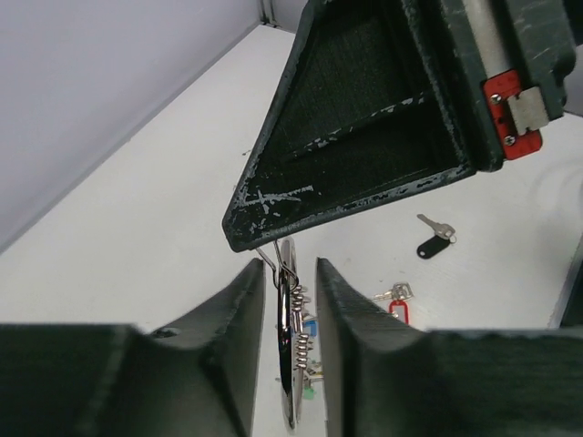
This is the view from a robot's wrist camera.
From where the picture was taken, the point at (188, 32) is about 27.4 in away.
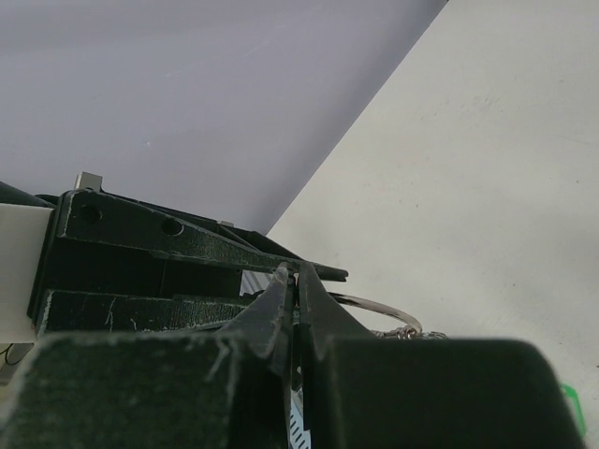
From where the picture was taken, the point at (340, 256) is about 25.4 in away.
